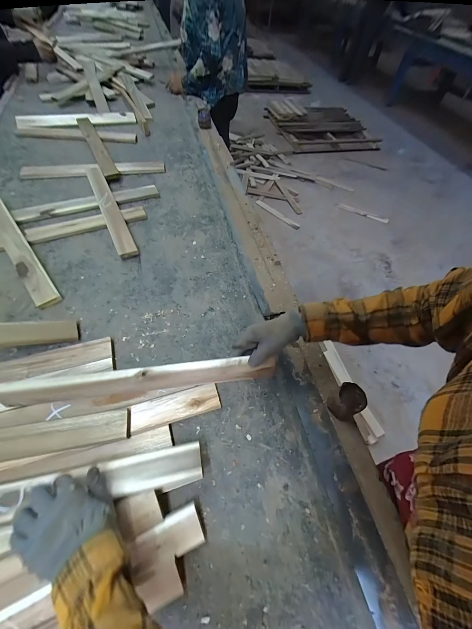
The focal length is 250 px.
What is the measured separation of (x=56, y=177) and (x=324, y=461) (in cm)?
112.2

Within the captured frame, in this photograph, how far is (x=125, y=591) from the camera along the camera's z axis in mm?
261

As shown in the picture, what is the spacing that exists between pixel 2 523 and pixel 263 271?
66.4 centimetres

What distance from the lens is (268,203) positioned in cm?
220.1

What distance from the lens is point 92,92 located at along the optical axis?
1118 mm

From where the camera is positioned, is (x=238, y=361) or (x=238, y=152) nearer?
(x=238, y=361)

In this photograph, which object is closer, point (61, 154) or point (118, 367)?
point (118, 367)

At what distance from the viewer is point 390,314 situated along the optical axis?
1.292 feet

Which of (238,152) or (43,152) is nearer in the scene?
(43,152)

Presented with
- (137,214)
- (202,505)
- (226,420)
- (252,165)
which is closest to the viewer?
(202,505)

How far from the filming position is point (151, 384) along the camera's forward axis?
1.451ft

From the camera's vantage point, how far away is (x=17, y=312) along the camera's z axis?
57.5 centimetres

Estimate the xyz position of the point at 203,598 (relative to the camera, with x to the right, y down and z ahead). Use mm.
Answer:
(-45, 400, 356)

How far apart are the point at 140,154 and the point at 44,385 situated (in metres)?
0.937

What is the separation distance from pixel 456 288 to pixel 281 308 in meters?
0.358

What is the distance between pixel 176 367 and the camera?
439 mm

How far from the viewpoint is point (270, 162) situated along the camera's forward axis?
2.450 metres

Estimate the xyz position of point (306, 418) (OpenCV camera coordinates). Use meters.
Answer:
(0.137, 0.204, 0.494)

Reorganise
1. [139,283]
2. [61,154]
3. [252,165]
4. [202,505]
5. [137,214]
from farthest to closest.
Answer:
[252,165]
[61,154]
[137,214]
[139,283]
[202,505]

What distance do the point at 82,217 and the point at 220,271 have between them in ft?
1.480

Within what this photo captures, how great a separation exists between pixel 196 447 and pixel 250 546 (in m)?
0.167

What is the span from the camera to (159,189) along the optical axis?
2.794 ft

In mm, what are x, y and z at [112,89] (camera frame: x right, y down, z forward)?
(-582, -1066, 1199)
